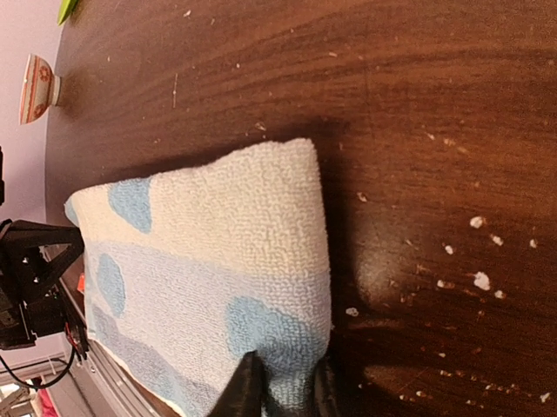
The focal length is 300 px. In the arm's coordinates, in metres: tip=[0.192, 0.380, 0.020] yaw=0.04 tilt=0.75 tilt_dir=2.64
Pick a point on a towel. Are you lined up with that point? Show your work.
Towel: pixel (207, 256)
Going straight down, the gripper lands at: (287, 364)
Error right in the image ≈ -0.031 m
Error up in the image ≈ 0.037 m
Image right, in the arm's axes = (cos(yaw), sin(yaw)) = (cos(0.04), sin(0.04)) = (0.999, 0.040)
Image up, in the arm's axes = (-sin(yaw), cos(yaw)) = (-0.040, 0.999)
Move = error right × image right + error up × image up = -0.031 × (0.999, 0.040) + 0.037 × (-0.040, 0.999) = (-0.032, 0.036) m
Goal = tip + move = (0.192, 0.380) + (-0.032, 0.036) = (0.160, 0.416) m
Length of the move = √((-0.032)² + 0.036²) = 0.048 m
Lined up (within 0.02 m)? 0.048 ≥ 0.02, so no
